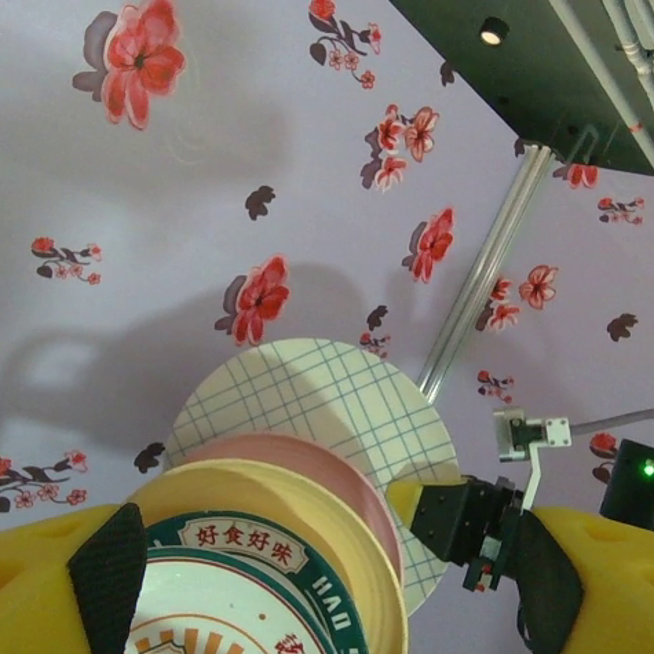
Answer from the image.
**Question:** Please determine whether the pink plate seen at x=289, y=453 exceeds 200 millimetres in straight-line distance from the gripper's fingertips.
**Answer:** yes

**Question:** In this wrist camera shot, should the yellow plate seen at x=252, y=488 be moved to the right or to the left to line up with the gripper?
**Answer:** right

